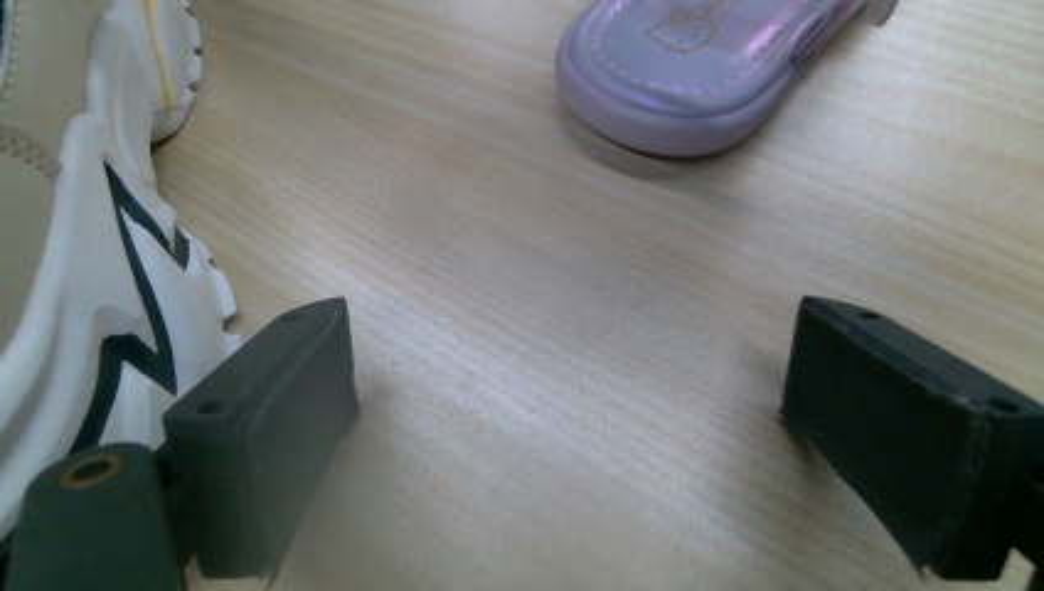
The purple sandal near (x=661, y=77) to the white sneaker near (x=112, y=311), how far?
0.114 m or so.
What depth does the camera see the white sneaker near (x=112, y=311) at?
0.079 m.
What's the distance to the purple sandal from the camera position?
I'd estimate 0.121 m.
